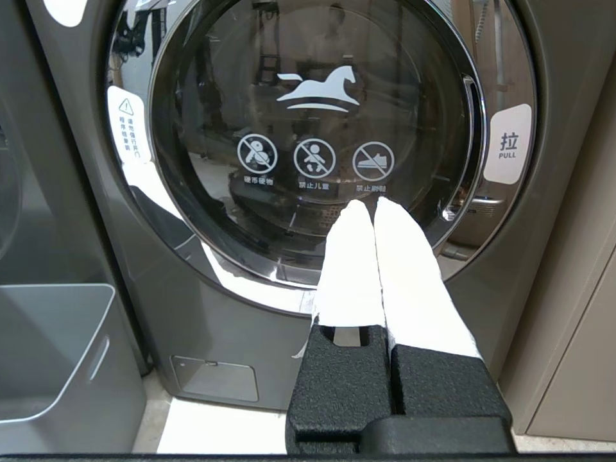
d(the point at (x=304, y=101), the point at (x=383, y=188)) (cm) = 15
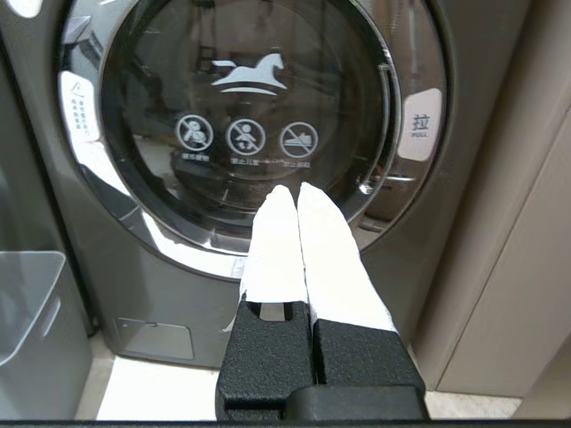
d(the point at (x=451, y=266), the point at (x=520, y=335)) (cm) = 18
